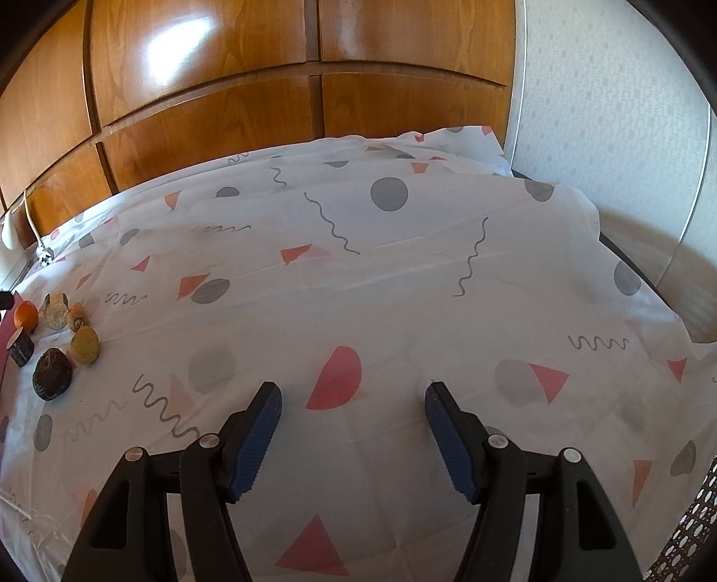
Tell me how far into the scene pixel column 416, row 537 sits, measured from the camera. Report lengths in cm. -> Roughly 7.6 centimeters
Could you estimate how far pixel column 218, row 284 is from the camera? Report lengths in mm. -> Roughly 181 millimeters
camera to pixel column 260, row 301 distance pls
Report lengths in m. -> Roughly 0.168 meters
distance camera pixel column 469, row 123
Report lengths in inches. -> Roughly 15.7 inches
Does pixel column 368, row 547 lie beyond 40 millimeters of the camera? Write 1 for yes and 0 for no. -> 1
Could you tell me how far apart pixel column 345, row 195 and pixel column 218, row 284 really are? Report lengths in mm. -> Roughly 126 millimeters
